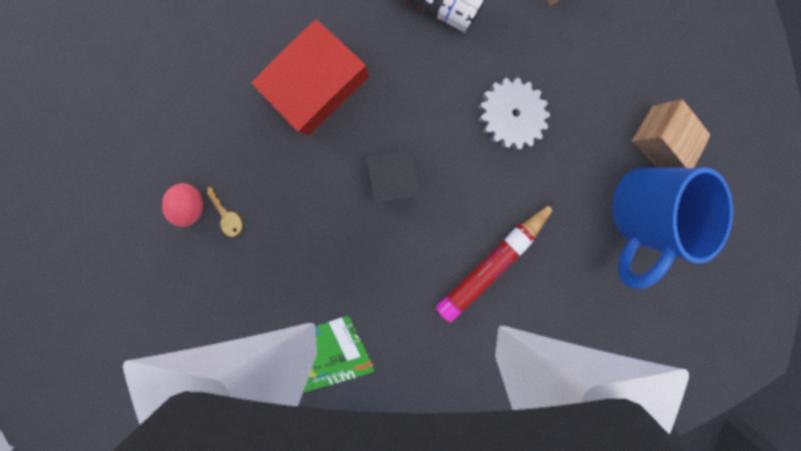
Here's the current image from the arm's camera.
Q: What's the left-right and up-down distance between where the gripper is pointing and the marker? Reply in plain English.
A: It needs 0.063 metres to the right and 0.003 metres up.
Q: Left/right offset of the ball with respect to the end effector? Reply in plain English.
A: 0.168 metres to the left.
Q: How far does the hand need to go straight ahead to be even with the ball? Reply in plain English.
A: 0.104 metres ahead.
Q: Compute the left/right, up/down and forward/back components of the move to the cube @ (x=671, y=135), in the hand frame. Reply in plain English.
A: Move 0.201 metres to the right, 0.105 metres up and 0.098 metres forward.
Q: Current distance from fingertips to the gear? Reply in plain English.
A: Looks like 0.183 metres.
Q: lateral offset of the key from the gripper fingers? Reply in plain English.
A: Estimate: 0.142 metres to the left.
